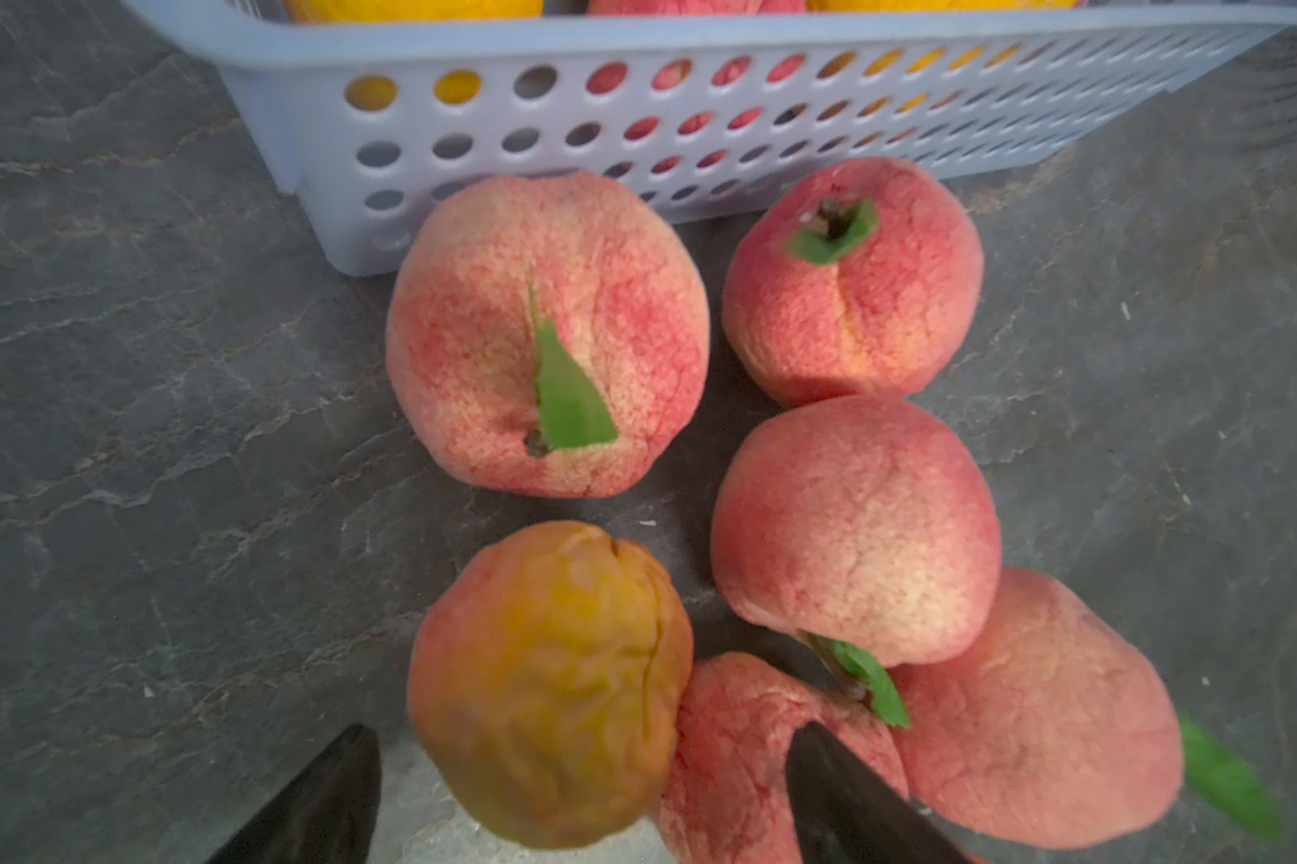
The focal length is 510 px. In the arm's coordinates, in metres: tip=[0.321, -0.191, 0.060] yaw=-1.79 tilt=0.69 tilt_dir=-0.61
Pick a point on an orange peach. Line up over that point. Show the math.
Orange peach: at (551, 683)
Spot straight below the gripper: (581, 744)
Error right in the image ≈ -0.008 m
Error up in the image ≈ 0.013 m
Image right, in the arm's axes = (cos(yaw), sin(yaw)) = (cos(-1.79), sin(-1.79)) = (-0.217, -0.976)
Image up, in the arm's axes = (-sin(yaw), cos(yaw)) = (0.976, -0.217)
Move = error right × image right + error up × image up = -0.008 × (-0.217, -0.976) + 0.013 × (0.976, -0.217) = (0.014, 0.005) m
Goal = tip + move = (0.321, -0.191) + (0.014, 0.005) = (0.335, -0.186) m
Distance to move = √(0.014² + 0.005²) = 0.015 m
Lined up to begin with (within 0.02 m)? 0.015 < 0.02, so yes
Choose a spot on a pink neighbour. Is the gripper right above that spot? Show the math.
Pink neighbour: at (730, 785)
Spot straight below the gripper: (581, 744)
Error right in the image ≈ 0.038 m
Error up in the image ≈ -0.014 m
Image right, in the arm's axes = (cos(yaw), sin(yaw)) = (cos(-1.79), sin(-1.79)) = (-0.217, -0.976)
Image up, in the arm's axes = (-sin(yaw), cos(yaw)) = (0.976, -0.217)
Move = error right × image right + error up × image up = 0.038 × (-0.217, -0.976) + (-0.014) × (0.976, -0.217) = (-0.022, -0.034) m
Goal = tip + move = (0.321, -0.191) + (-0.022, -0.034) = (0.299, -0.225) m
Distance to move = √((-0.022)² + (-0.034)²) = 0.040 m
Lined up (within 0.02 m)? 0.040 ≥ 0.02, so no
